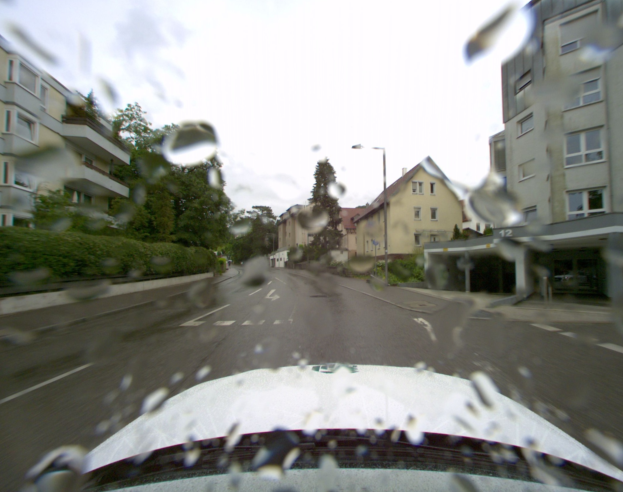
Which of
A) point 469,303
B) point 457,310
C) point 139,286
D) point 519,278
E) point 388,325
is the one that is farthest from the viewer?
point 139,286

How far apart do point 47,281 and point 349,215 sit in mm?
45528

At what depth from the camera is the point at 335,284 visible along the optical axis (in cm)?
1870

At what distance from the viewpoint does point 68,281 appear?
10.2 meters

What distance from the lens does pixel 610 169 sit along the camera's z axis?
37.7 ft

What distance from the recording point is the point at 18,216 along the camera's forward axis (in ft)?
53.2

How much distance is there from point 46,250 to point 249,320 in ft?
22.9

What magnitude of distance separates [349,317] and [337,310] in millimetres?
1043

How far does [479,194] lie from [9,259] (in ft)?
231

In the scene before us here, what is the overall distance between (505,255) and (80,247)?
24.6m

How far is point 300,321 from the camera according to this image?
282 inches

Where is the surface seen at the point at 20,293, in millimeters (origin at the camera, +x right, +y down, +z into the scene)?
(-8341, 1372, 8625)

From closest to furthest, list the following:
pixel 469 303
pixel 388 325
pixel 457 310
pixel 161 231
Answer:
1. pixel 388 325
2. pixel 457 310
3. pixel 469 303
4. pixel 161 231

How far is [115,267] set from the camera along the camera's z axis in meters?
12.4

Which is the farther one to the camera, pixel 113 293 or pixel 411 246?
pixel 411 246

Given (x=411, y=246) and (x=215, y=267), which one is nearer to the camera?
(x=215, y=267)

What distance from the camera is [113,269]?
12.3 metres

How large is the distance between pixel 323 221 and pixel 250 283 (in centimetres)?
2311

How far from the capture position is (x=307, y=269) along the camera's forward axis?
42999mm

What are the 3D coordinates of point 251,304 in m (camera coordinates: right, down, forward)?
(-2.22, 2.17, 10.65)

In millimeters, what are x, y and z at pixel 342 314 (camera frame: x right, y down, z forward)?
(904, 1950, 7851)

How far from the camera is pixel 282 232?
7635 centimetres
